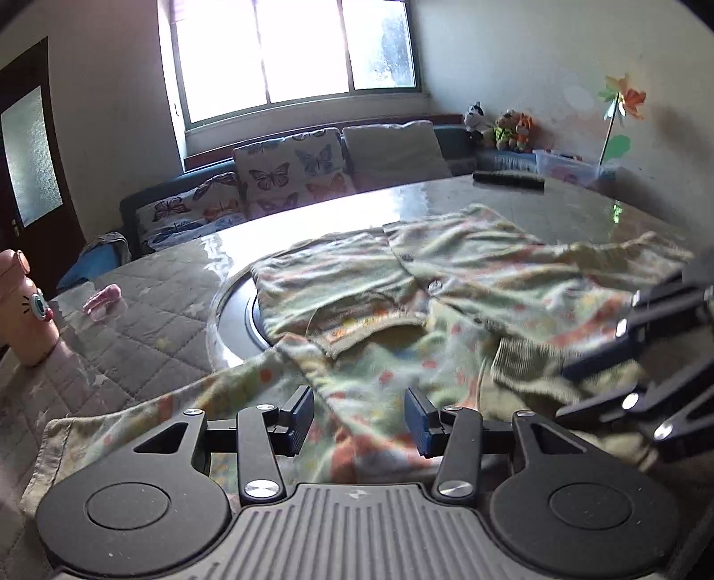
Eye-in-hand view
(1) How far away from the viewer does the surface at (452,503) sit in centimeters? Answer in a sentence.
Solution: The camera is 5.8 cm from the surface at (452,503).
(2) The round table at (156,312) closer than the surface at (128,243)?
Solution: Yes
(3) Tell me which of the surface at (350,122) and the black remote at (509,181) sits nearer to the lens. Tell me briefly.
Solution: Closer: the black remote at (509,181)
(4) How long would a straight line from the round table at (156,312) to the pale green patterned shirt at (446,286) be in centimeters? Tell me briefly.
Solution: Estimated: 32.6 cm.
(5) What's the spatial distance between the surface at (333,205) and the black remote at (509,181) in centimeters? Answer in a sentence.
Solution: It's about 38.6 cm.
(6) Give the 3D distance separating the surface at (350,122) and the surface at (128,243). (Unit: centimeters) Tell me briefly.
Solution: About 175.2 cm, straight-line.
